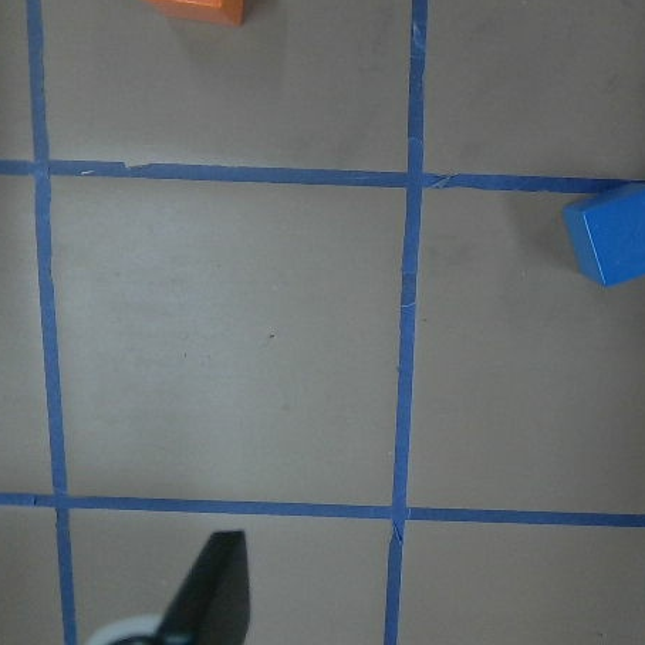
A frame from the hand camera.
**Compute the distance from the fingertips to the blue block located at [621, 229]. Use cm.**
About 28.1 cm

